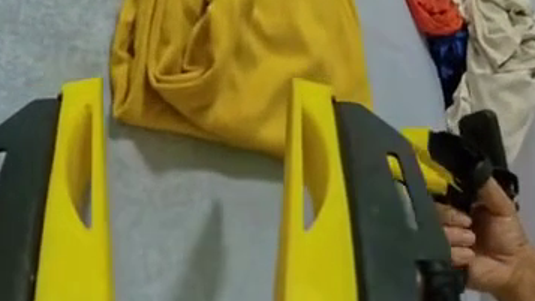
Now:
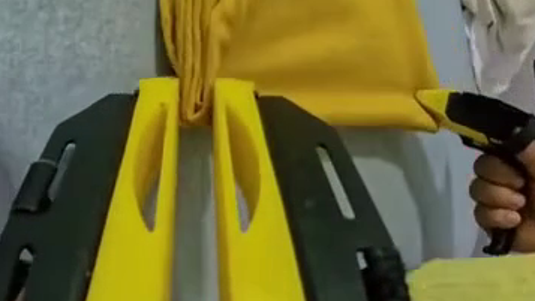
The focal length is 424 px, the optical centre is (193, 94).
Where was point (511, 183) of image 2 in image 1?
moved
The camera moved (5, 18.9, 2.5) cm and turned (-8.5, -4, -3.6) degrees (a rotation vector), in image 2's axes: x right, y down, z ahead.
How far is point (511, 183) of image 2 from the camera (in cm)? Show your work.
Match in image 1: it moved, so can't triangulate
Depth by eye ≈ 28.6 cm
